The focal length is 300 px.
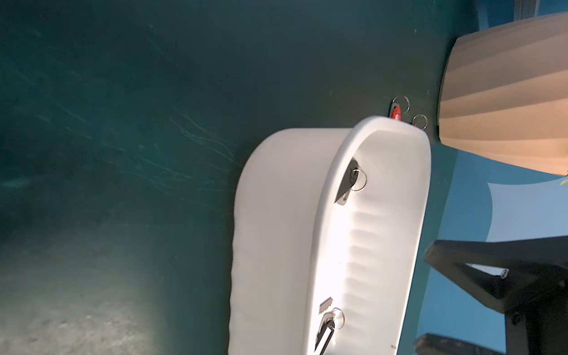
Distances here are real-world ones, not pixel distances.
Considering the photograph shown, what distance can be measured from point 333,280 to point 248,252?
0.448ft

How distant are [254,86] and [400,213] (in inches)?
5.86

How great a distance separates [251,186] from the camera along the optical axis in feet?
0.51

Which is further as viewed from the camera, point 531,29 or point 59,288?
point 531,29

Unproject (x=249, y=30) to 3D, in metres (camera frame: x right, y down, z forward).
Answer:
(-0.015, -0.064, 0.155)

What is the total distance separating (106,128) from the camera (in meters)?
0.12

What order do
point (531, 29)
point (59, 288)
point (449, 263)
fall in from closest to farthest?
point (59, 288) < point (449, 263) < point (531, 29)

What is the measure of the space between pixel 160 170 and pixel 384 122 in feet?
0.33

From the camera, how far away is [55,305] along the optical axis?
0.375 ft

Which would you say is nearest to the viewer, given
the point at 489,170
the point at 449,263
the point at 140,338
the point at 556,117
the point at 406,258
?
the point at 140,338

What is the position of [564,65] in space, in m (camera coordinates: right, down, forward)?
(0.309, -0.117, 0.302)

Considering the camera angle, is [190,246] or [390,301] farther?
[390,301]

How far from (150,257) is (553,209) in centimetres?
71.9

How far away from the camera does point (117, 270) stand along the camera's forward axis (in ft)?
0.42

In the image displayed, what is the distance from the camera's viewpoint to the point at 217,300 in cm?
16.8

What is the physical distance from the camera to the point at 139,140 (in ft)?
0.41

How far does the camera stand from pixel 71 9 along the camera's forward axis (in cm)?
10.7

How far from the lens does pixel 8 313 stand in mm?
105

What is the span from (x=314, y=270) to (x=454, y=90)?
37.9 cm

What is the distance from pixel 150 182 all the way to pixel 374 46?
0.20 metres

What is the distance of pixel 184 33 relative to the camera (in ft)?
0.44

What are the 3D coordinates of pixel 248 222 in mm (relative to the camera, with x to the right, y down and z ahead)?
(-16, 22, 154)

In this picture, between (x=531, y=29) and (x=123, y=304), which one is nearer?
(x=123, y=304)
